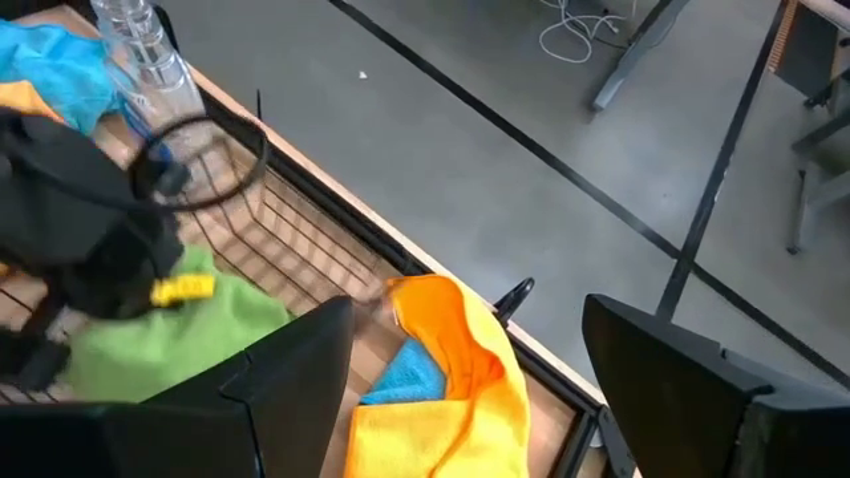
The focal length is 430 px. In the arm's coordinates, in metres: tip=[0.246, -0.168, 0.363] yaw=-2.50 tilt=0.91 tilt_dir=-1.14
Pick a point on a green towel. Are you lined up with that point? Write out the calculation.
Green towel: at (137, 356)
Spot straight below the gripper: (348, 438)
Offset right in the picture ≈ -0.161 m
Offset up in the picture ≈ 0.040 m
Picture right, in the arm's axes = (cos(yaw), sin(yaw)) = (cos(-2.50), sin(-2.50)) = (-0.801, -0.598)
Picture up, in the arm's axes = (-sin(yaw), cos(yaw)) = (0.598, -0.801)
Move = offset right × picture right + offset up × picture up = -0.161 × (-0.801, -0.598) + 0.040 × (0.598, -0.801) = (0.153, 0.064) m
New position = tip + move = (0.246, -0.168) + (0.153, 0.064) = (0.399, -0.104) m
Length of the move = √(0.153² + 0.064²) = 0.166 m
Lined up (within 0.02 m)? 0.166 ≥ 0.02, so no
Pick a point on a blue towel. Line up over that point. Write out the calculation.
Blue towel: at (412, 383)
Spot straight below the gripper: (348, 438)
Offset right in the picture ≈ 0.061 m
Offset up in the picture ≈ 0.055 m
Picture right, in the arm's axes = (cos(yaw), sin(yaw)) = (cos(-2.50), sin(-2.50)) = (-0.801, -0.598)
Picture up, in the arm's axes = (-sin(yaw), cos(yaw)) = (0.598, -0.801)
Move = offset right × picture right + offset up × picture up = 0.061 × (-0.801, -0.598) + 0.055 × (0.598, -0.801) = (-0.016, -0.081) m
New position = tip + move = (0.246, -0.168) + (-0.016, -0.081) = (0.230, -0.249) m
Length of the move = √((-0.016)² + (-0.081)²) = 0.083 m
Lined up to begin with (within 0.02 m)? 0.083 ≥ 0.02, so no
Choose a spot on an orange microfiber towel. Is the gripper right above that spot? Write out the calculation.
Orange microfiber towel: at (458, 436)
Spot straight below the gripper: (348, 438)
Offset right in the picture ≈ 0.104 m
Offset up in the picture ≈ 0.004 m
Picture right, in the arm's axes = (cos(yaw), sin(yaw)) = (cos(-2.50), sin(-2.50)) = (-0.801, -0.598)
Picture up, in the arm's axes = (-sin(yaw), cos(yaw)) = (0.598, -0.801)
Move = offset right × picture right + offset up × picture up = 0.104 × (-0.801, -0.598) + 0.004 × (0.598, -0.801) = (-0.081, -0.065) m
New position = tip + move = (0.246, -0.168) + (-0.081, -0.065) = (0.165, -0.233) m
Length of the move = √((-0.081)² + (-0.065)²) = 0.104 m
Lined up (within 0.02 m)? 0.104 ≥ 0.02, so no
